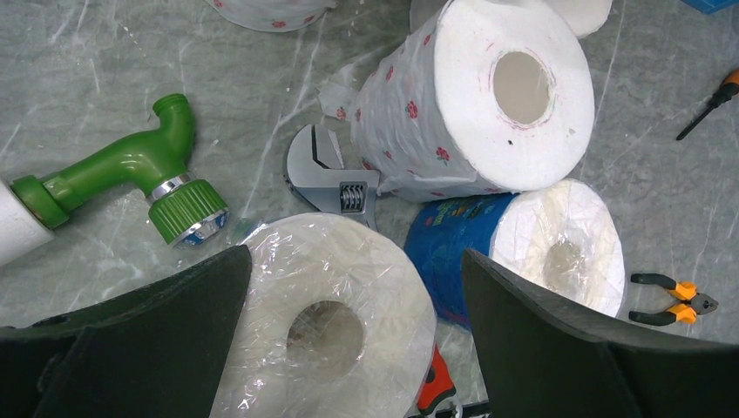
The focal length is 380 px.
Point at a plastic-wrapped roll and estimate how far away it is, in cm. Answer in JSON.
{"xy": [476, 111], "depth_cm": 18.4}
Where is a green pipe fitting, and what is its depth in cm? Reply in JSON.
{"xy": [142, 160], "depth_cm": 20.4}
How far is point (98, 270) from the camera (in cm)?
21.7
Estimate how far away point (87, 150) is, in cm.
21.7
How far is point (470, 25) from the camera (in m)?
0.185
